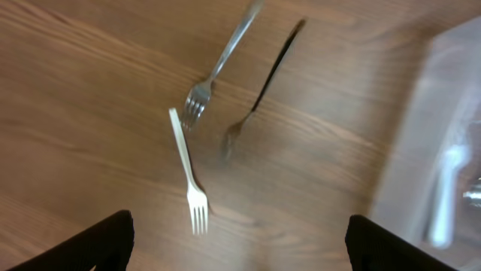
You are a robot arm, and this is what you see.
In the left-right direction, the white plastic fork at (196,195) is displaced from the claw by six centimetres to the left.
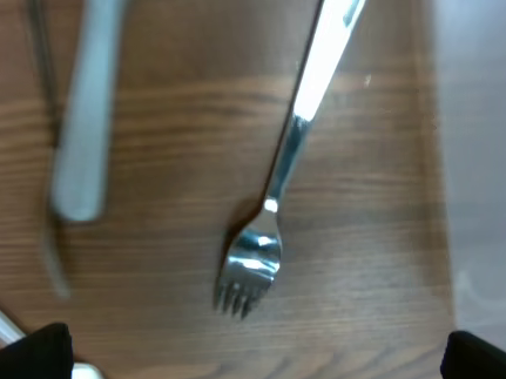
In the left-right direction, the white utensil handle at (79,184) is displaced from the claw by nine centimetres to the left.
